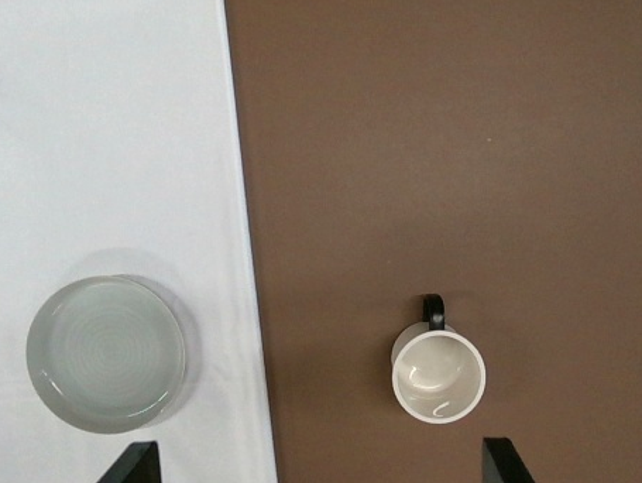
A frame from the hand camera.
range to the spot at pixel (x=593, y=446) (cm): 61.0
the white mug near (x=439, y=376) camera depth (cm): 61.4
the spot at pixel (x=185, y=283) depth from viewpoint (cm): 64.2
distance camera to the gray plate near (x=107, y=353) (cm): 64.8
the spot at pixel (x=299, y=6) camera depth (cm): 62.0
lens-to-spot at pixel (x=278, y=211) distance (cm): 63.1
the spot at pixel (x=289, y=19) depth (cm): 62.1
